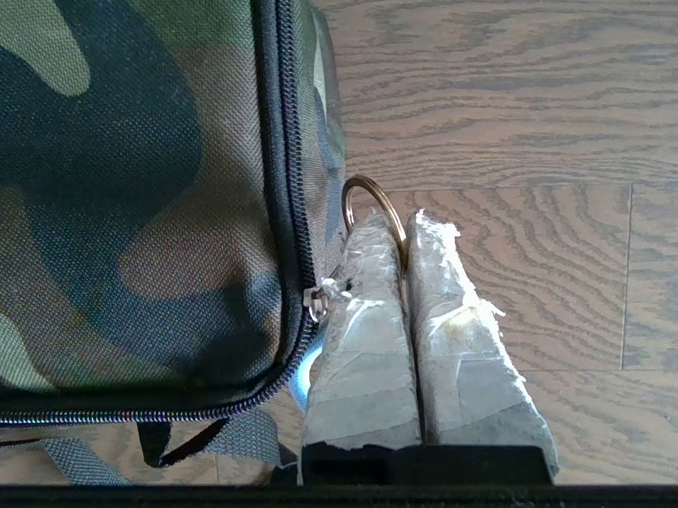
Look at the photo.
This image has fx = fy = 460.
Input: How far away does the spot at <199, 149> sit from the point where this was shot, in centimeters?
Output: 15.4 cm
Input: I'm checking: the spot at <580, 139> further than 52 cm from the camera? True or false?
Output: false
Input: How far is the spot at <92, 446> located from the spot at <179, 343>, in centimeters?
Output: 28.5 cm
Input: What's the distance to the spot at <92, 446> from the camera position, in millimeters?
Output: 384 mm
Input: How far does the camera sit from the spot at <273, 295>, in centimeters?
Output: 16.3 cm
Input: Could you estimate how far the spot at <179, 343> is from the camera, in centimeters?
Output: 17.2 cm
